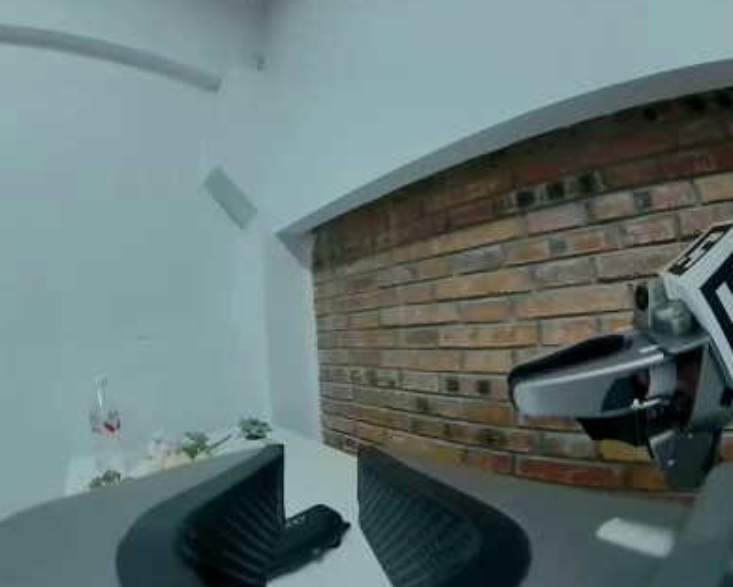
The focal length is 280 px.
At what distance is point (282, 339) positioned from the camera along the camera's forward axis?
0.921 meters

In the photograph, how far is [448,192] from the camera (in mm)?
715

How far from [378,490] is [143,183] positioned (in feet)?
3.528

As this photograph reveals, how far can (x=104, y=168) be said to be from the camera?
2.077ft

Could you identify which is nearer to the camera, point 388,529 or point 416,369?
point 388,529

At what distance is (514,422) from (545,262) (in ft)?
1.149

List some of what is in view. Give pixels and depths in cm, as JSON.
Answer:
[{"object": "case", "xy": [312, 533], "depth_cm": 27.7}]

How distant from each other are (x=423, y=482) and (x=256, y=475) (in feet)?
0.164

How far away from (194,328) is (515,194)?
987 millimetres

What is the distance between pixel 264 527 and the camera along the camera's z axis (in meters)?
0.072

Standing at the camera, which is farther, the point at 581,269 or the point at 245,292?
the point at 245,292

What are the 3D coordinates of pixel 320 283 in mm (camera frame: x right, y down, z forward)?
(-166, -39, 1017)

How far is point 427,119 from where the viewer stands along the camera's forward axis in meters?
0.588

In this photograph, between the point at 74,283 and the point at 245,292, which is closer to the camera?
the point at 74,283

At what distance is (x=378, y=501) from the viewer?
83 millimetres

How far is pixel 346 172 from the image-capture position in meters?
0.739

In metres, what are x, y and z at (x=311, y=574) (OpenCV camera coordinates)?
(-0.055, 0.341, 0.247)

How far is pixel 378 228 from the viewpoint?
85.7 centimetres
